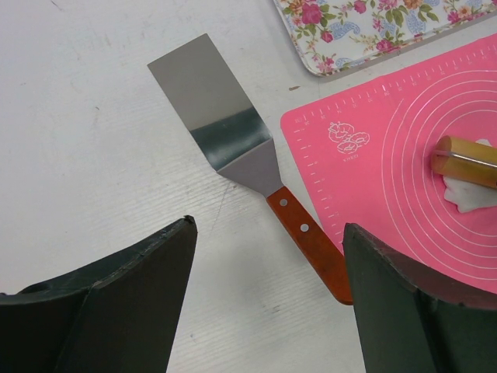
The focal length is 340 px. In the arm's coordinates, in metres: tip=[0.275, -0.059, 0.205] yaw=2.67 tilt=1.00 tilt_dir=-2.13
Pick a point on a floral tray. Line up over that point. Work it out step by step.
Floral tray: at (343, 31)
Spot straight below the gripper: (249, 228)
Gap right in the picture: about 0.099 m
Gap up in the picture: about 0.217 m
Picture right, in the arm's axes = (cos(yaw), sin(yaw)) = (cos(2.67), sin(2.67)) = (-0.891, 0.454)
Picture up, in the arm's axes = (-sin(yaw), cos(yaw)) = (-0.454, -0.891)
Move = gap right * picture right + gap up * picture up = 0.099 * (-0.891, 0.454) + 0.217 * (-0.454, -0.891) = (-0.187, -0.148) m
Goal = tip + move = (0.275, -0.059) + (-0.187, -0.148) = (0.088, -0.207) m
Length of the move = sqrt((-0.187)^2 + (-0.148)^2) = 0.238 m
Lined up already (within 0.02 m)? 0.238 >= 0.02, so no
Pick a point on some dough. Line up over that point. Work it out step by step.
Dough: at (471, 196)
Spot straight below the gripper: (249, 228)
Gap right in the picture: about 0.239 m
Gap up in the picture: about 0.035 m
Picture right, in the arm's axes = (cos(yaw), sin(yaw)) = (cos(2.67), sin(2.67)) = (-0.891, 0.454)
Picture up, in the arm's axes = (-sin(yaw), cos(yaw)) = (-0.454, -0.891)
Move = gap right * picture right + gap up * picture up = 0.239 * (-0.891, 0.454) + 0.035 * (-0.454, -0.891) = (-0.229, 0.077) m
Goal = tip + move = (0.275, -0.059) + (-0.229, 0.077) = (0.046, 0.018) m
Length of the move = sqrt((-0.229)^2 + 0.077^2) = 0.242 m
Lined up already (within 0.02 m)? 0.242 >= 0.02, so no
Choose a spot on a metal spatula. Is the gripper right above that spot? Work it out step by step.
Metal spatula: at (192, 74)
Spot straight below the gripper: (249, 228)
Gap right in the picture: about -0.062 m
Gap up in the picture: about 0.159 m
Picture right, in the arm's axes = (cos(yaw), sin(yaw)) = (cos(2.67), sin(2.67)) = (-0.891, 0.454)
Picture up, in the arm's axes = (-sin(yaw), cos(yaw)) = (-0.454, -0.891)
Move = gap right * picture right + gap up * picture up = -0.062 * (-0.891, 0.454) + 0.159 * (-0.454, -0.891) = (-0.017, -0.170) m
Goal = tip + move = (0.275, -0.059) + (-0.017, -0.170) = (0.258, -0.229) m
Length of the move = sqrt((-0.017)^2 + (-0.170)^2) = 0.171 m
Lined up (within 0.02 m)? 0.171 >= 0.02, so no
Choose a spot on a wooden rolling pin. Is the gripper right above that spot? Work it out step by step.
Wooden rolling pin: at (467, 161)
Spot straight below the gripper: (249, 228)
Gap right in the picture: about 0.196 m
Gap up in the picture: about 0.063 m
Picture right, in the arm's axes = (cos(yaw), sin(yaw)) = (cos(2.67), sin(2.67)) = (-0.891, 0.454)
Picture up, in the arm's axes = (-sin(yaw), cos(yaw)) = (-0.454, -0.891)
Move = gap right * picture right + gap up * picture up = 0.196 * (-0.891, 0.454) + 0.063 * (-0.454, -0.891) = (-0.203, 0.033) m
Goal = tip + move = (0.275, -0.059) + (-0.203, 0.033) = (0.072, -0.026) m
Length of the move = sqrt((-0.203)^2 + 0.033^2) = 0.206 m
Lined up (within 0.02 m)? 0.206 >= 0.02, so no
